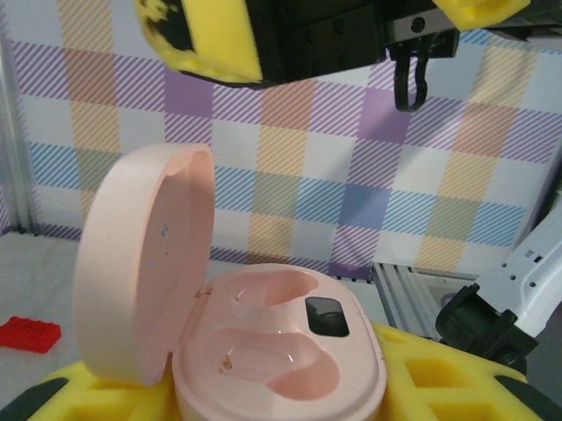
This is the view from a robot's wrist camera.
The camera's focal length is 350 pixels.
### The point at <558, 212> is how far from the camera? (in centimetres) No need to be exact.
35 centimetres

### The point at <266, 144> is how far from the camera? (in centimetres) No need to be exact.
64 centimetres

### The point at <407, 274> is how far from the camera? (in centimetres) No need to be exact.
69 centimetres

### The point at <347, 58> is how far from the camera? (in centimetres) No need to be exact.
16 centimetres

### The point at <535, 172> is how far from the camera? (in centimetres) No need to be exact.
63 centimetres

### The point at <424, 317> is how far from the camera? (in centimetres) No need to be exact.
58 centimetres

